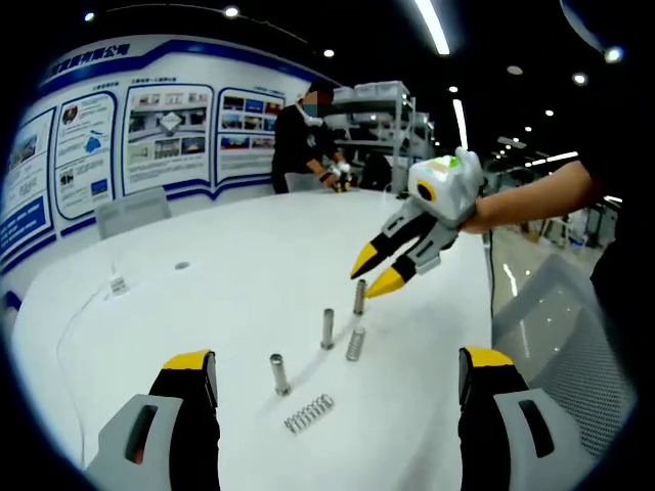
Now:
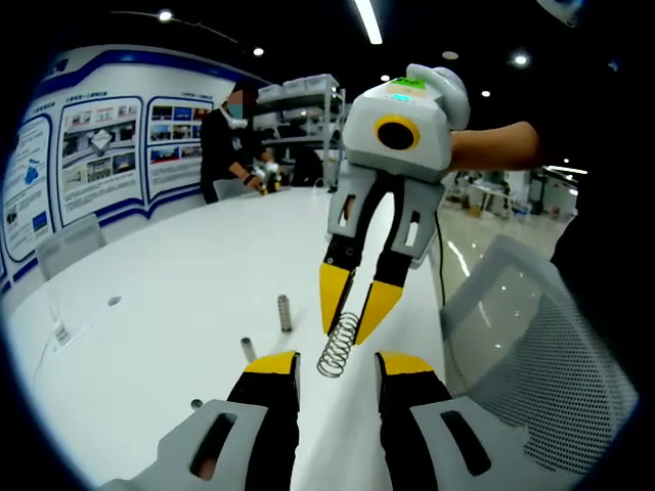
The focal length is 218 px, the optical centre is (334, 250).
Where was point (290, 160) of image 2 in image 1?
[358, 162]
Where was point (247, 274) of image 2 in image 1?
[321, 261]
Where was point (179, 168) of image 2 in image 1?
[249, 157]
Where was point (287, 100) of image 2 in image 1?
[358, 103]
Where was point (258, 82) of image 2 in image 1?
[329, 82]
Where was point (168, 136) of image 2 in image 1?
[239, 126]
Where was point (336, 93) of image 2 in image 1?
[406, 101]
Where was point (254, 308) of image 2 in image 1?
[328, 290]
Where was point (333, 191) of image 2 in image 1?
[401, 198]
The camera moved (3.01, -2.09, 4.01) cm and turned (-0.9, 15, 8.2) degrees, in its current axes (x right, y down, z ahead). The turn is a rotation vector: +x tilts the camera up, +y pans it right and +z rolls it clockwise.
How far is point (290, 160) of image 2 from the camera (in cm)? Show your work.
Same point in image 1: (358, 162)
Lens distortion: too large to triangulate
Depth by eye ≈ 272.1 cm
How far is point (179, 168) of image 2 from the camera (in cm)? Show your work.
Same point in image 1: (249, 157)
Lens distortion: too large to triangulate
Depth by eye ≈ 177.8 cm
